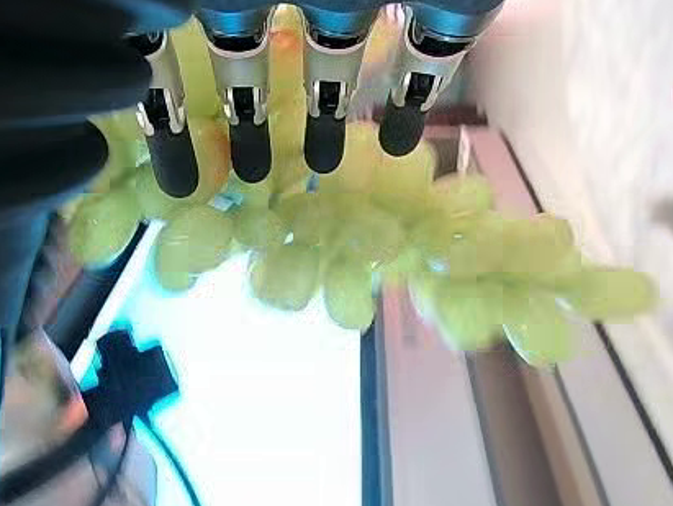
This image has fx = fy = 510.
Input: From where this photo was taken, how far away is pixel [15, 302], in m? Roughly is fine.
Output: approximately 0.08 meters
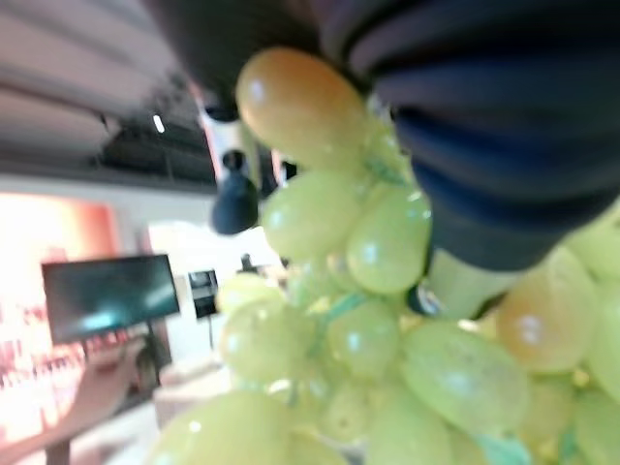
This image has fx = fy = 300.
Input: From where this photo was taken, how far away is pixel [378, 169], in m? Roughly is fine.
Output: approximately 0.10 meters
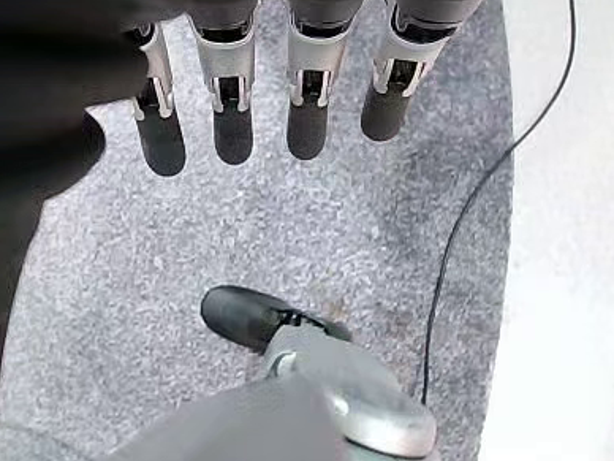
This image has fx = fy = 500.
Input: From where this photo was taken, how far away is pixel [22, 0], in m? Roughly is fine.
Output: approximately 0.05 meters
